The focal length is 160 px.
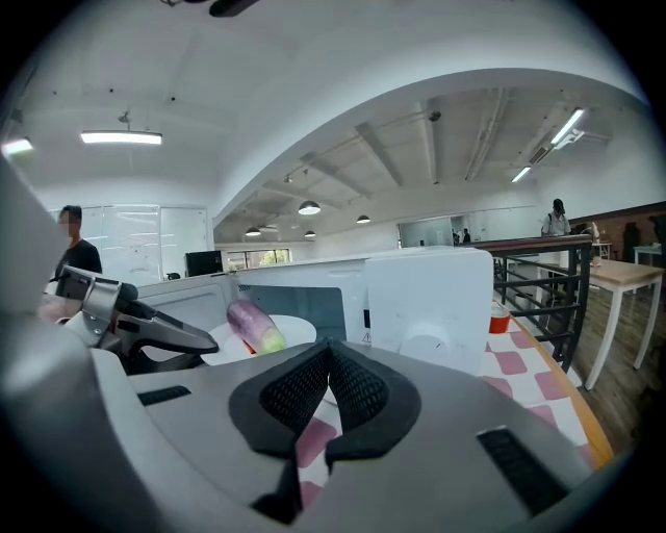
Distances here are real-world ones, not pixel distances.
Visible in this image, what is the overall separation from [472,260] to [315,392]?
134mm

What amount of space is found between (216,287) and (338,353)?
0.340 m

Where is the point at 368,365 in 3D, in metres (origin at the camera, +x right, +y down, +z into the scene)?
(0.020, 0.055, 0.075)

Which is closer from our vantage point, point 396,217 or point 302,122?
point 302,122

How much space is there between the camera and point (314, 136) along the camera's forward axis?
1232mm

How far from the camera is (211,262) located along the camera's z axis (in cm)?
146.5

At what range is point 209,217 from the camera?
106.22 inches

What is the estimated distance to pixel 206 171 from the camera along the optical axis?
8.285 feet

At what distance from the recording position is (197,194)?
245.6 cm

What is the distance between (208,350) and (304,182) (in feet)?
16.069

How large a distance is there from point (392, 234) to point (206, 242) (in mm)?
5403

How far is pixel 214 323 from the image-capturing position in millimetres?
300

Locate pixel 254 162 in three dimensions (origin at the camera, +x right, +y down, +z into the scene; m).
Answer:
(-1.032, -1.337, 1.754)

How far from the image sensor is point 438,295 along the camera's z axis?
0.320 feet

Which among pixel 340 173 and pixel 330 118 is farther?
pixel 340 173

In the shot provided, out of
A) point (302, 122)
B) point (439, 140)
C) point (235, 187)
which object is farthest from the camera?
point (439, 140)

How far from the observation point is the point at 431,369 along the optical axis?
6.6 centimetres

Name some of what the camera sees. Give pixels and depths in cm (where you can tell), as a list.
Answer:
- red cup (501, 321)
- open white microwave (427, 296): 10.3 cm
- white plate (293, 334)
- purple eggplant (254, 325): 16.4 cm
